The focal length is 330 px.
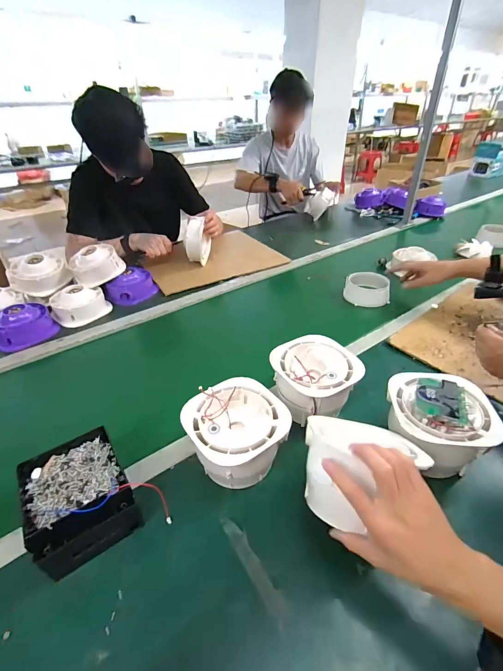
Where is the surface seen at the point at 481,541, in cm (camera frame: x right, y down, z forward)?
(30.5, 27.3, 43.8)

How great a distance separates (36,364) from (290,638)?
29.66 inches

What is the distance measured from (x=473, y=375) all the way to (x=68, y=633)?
0.76 m

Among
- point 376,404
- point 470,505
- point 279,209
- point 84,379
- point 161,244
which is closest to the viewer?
point 470,505

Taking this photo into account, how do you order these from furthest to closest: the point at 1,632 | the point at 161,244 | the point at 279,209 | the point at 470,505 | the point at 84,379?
the point at 279,209
the point at 161,244
the point at 84,379
the point at 470,505
the point at 1,632

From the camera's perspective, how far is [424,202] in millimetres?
1574

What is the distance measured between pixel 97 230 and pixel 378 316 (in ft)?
3.52

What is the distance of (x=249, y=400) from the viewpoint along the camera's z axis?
1.718 feet

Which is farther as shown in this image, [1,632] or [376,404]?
[376,404]

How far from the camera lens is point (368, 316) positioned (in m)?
1.06

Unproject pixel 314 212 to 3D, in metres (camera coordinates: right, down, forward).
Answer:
(0.281, -0.551, 1.482)

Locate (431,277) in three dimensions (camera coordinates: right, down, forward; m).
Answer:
(0.471, -0.151, 0.860)

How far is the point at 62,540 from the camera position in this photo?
398 millimetres

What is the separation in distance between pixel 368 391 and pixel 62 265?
87.8 cm

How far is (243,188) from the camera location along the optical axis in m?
1.55

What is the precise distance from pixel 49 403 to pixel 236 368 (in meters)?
0.56

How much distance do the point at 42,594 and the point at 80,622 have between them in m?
0.06

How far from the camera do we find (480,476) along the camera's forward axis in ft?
1.58

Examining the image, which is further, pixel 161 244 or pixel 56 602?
pixel 161 244

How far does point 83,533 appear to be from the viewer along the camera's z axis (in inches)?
16.24

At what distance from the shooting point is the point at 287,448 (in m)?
0.54

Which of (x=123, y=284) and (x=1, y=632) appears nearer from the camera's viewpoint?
(x=1, y=632)

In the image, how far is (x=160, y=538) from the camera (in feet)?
1.43
